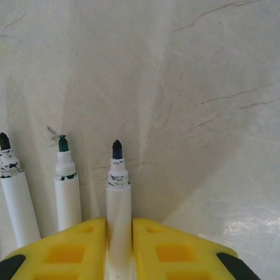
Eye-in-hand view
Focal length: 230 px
[INFO] distance from camera to the spot at <124, 199>: 0.082 m.
[INFO] sensor-to-white pen at <119, 182> distance: 0.081 m.
[INFO] camera depth of the spot at <39, 64>: 0.081 m.
[INFO] the spot at <168, 152> camera range: 0.085 m.
[INFO] estimated depth of the spot at <171, 186>: 0.088 m.
